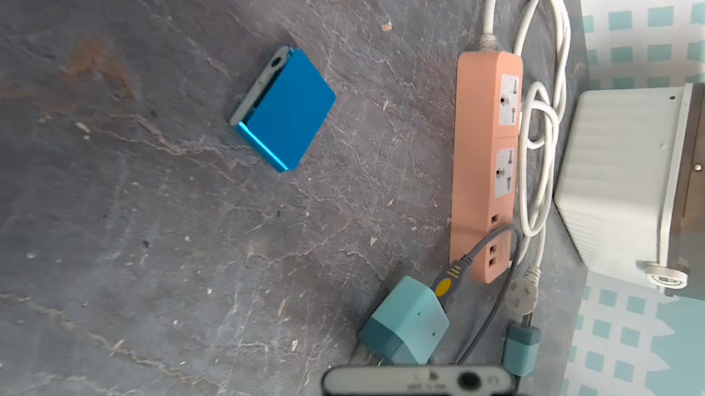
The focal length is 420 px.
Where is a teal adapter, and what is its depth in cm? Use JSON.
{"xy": [404, 330], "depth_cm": 22.8}
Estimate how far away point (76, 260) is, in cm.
12.0
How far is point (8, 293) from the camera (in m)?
0.108
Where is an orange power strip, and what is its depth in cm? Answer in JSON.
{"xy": [487, 70], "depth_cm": 28.0}
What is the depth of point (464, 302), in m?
0.348
